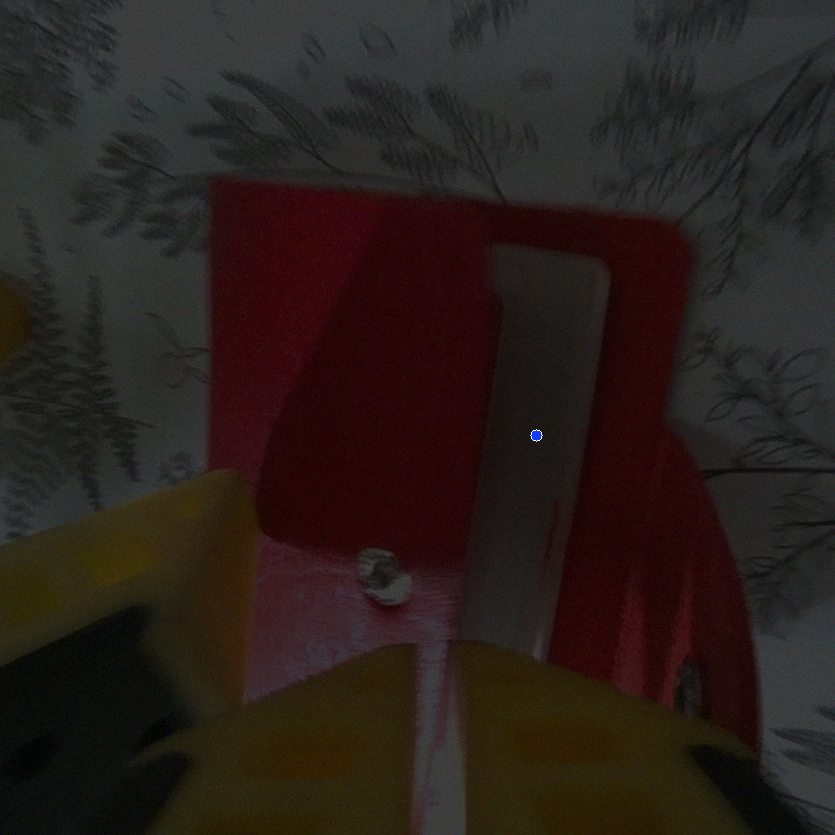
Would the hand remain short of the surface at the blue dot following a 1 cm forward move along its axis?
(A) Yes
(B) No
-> A
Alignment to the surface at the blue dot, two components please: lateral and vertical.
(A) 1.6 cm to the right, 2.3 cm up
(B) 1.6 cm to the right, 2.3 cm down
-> A
